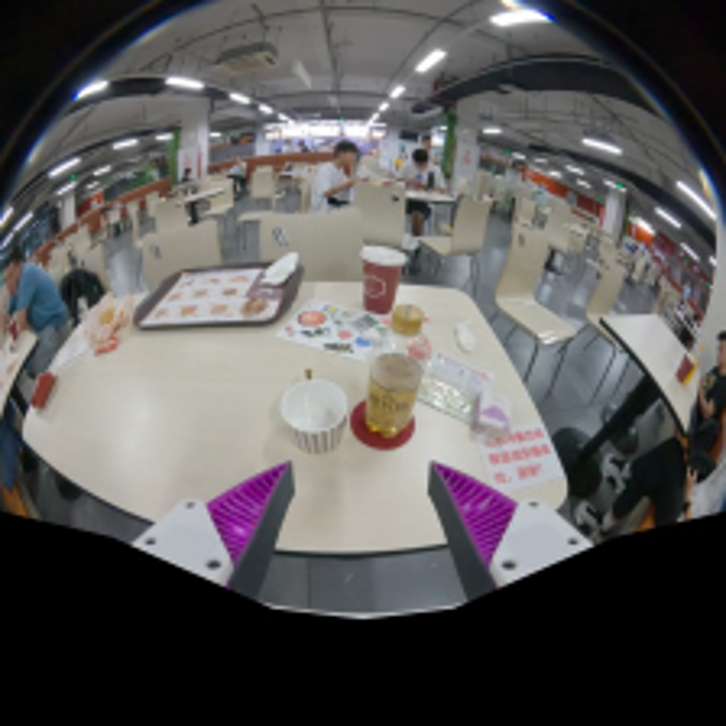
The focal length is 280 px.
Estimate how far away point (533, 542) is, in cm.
6.4
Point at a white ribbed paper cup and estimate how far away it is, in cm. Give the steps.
Position in the image: (312, 413)
Edge pixels: (314, 380), (314, 452)
Size in the image = 452 - 380 = 72 px
True size ≈ 9.0 cm
Distance = focal length × true size / size in the image = 280 × 9.0 / 72 = 35.0 cm
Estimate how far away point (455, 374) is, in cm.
46.0
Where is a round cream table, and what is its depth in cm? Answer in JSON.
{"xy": [147, 406], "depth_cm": 35.3}
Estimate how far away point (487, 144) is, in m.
4.972
